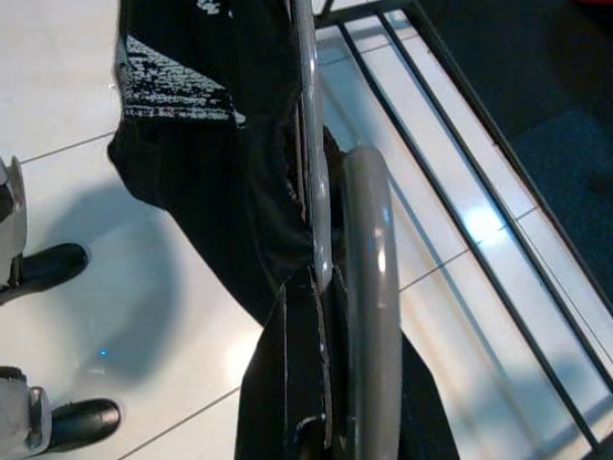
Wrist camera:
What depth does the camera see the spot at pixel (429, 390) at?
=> Somewhere near 75 millimeters.
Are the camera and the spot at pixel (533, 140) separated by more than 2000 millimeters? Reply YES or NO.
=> NO
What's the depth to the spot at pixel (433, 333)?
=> Approximately 895 millimeters.
